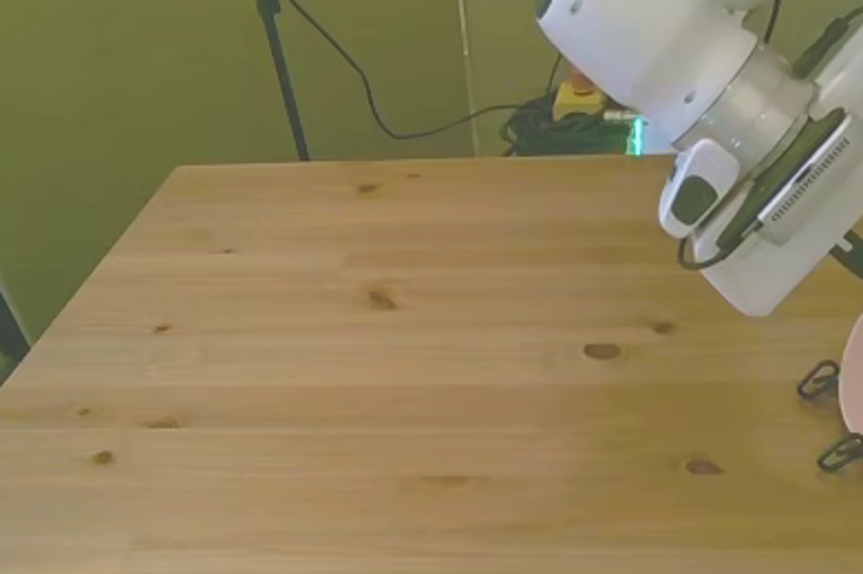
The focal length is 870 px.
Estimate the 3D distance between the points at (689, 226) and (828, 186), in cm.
9.1
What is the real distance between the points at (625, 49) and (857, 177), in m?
0.168
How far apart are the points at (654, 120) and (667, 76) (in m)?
0.036
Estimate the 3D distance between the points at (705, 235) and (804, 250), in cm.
6.6
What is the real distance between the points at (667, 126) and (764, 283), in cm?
12.4
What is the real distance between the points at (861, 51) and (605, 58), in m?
0.155
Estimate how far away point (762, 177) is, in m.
0.549
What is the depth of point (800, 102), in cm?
52.7
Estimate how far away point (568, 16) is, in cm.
52.4
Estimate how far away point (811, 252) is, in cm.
56.3
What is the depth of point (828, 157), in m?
0.549
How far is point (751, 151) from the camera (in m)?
0.527
